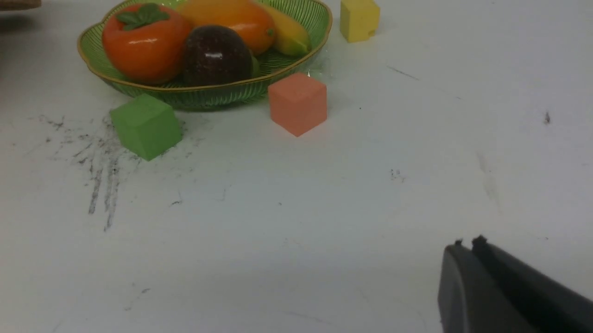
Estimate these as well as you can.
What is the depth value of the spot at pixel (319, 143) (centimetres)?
34.5
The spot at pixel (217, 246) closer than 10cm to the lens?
no
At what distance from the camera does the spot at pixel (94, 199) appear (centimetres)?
30.7
